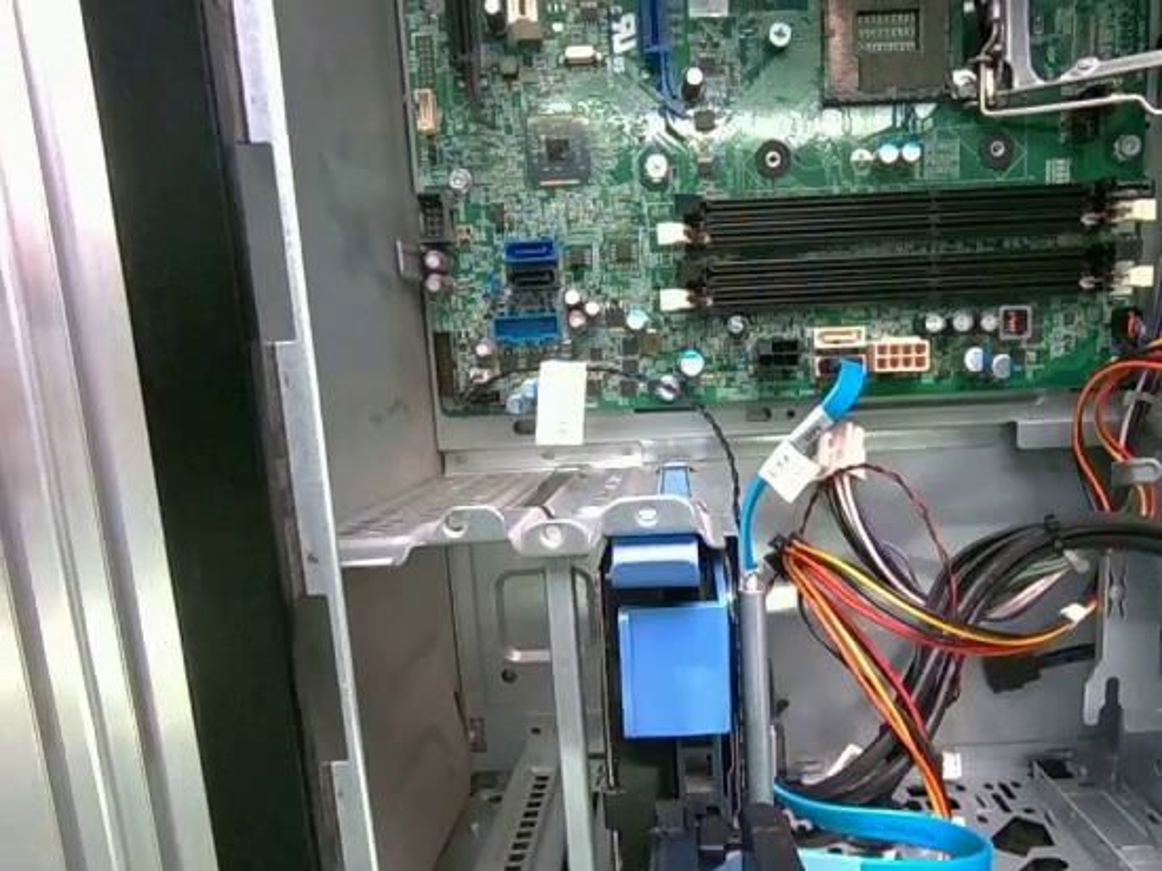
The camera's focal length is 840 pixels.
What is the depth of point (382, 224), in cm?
25.4
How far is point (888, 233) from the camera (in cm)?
27.7
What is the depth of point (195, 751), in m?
0.146
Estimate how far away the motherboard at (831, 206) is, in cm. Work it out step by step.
Actual size ≈ 23.3 cm
Opposite edges: (420, 206), (1135, 206)
Size in pixels = 1135 − 420 = 715 px
Depth = focal length × actual size ÷ size in pixels = 840 × 23.3 ÷ 715 = 27.4 cm
